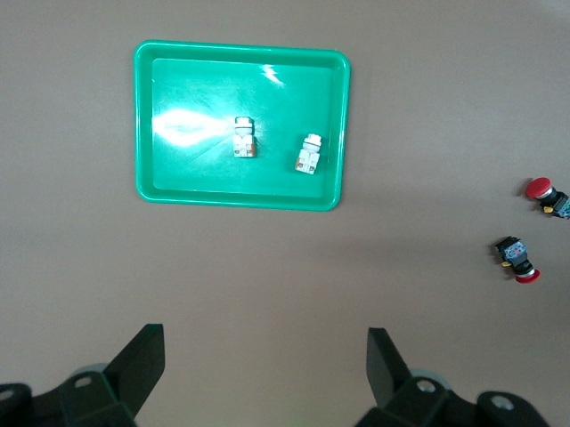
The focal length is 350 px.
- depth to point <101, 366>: 0.644 meters
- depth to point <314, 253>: 0.613 meters
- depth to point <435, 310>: 0.635 meters
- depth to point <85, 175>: 0.584 meters
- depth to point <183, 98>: 0.563 meters
